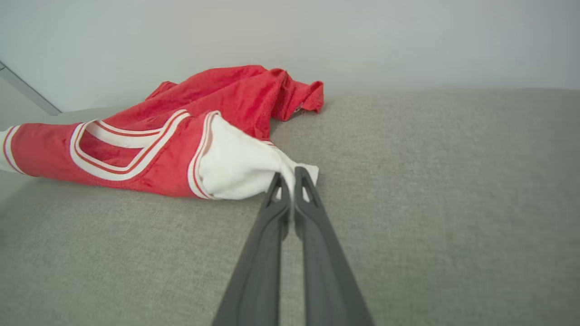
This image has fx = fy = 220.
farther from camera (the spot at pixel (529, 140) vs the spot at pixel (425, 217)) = the spot at pixel (529, 140)
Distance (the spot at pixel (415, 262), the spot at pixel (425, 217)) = 1.5 in
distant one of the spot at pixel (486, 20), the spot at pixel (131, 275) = the spot at pixel (486, 20)
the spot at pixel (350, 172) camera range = 8.3 in
